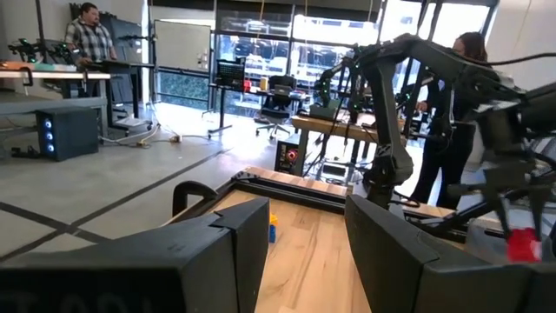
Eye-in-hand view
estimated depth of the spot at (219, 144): 4.1 m
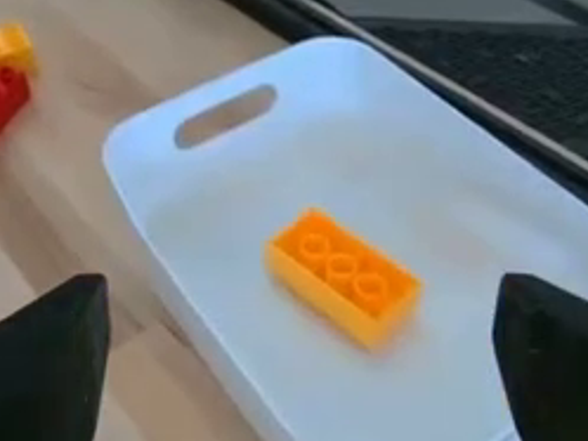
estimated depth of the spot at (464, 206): 0.3 m
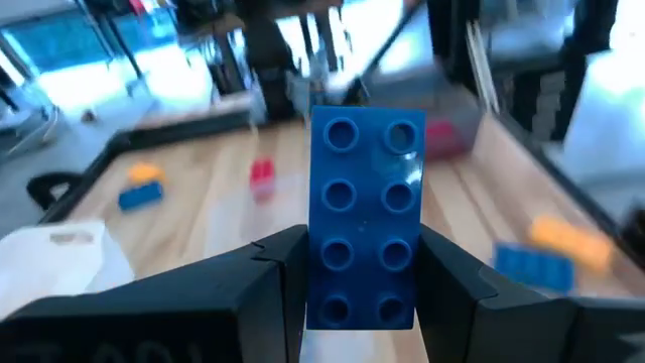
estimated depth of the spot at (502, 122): 0.5 m
